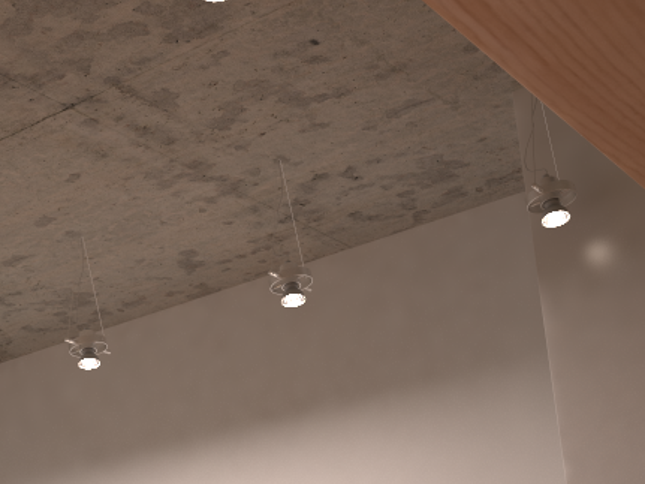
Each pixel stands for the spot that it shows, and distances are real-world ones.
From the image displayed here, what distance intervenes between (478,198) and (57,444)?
2.10 meters

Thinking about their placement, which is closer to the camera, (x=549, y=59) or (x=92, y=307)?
(x=549, y=59)

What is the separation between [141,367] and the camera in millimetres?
5418

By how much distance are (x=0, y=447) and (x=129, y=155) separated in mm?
2192

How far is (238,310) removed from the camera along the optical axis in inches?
206

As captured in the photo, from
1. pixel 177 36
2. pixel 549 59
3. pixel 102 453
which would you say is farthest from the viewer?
pixel 102 453

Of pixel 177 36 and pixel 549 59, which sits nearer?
pixel 549 59

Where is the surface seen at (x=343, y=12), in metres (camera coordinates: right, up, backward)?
(0.04, 0.56, -3.50)

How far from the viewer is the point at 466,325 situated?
4.70 metres

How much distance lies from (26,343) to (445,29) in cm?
273

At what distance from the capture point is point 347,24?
3.55 meters

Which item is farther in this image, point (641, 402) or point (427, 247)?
point (427, 247)

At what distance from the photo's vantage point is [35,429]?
5.65 metres

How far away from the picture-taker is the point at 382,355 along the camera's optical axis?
4841 millimetres

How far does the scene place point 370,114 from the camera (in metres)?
4.04

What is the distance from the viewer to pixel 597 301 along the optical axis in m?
3.71

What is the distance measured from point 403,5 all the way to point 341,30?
17 centimetres

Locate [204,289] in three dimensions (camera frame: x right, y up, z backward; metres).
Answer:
(-0.46, -0.18, -5.27)

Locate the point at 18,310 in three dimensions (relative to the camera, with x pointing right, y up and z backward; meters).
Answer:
(-1.21, -0.26, -5.25)

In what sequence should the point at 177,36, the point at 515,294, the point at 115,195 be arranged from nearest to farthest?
the point at 177,36 → the point at 115,195 → the point at 515,294

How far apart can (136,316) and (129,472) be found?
0.65 meters

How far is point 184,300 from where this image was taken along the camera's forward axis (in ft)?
17.6

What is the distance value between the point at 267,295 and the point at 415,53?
5.46ft
